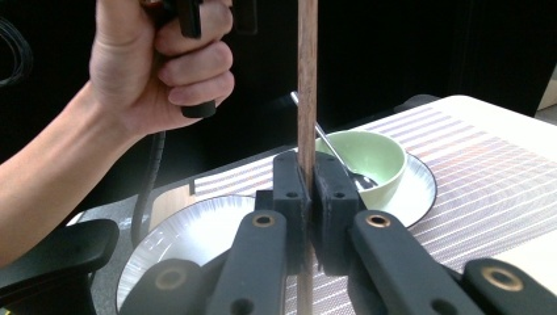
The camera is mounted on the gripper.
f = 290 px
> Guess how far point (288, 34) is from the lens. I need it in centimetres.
121.9 cm
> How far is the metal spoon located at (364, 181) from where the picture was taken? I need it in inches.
13.4 in
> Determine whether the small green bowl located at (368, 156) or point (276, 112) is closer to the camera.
The small green bowl located at (368, 156)
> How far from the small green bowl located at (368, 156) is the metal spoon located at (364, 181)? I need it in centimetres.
4.2 cm
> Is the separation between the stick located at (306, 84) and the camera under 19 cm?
Yep
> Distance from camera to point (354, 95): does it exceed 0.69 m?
Yep
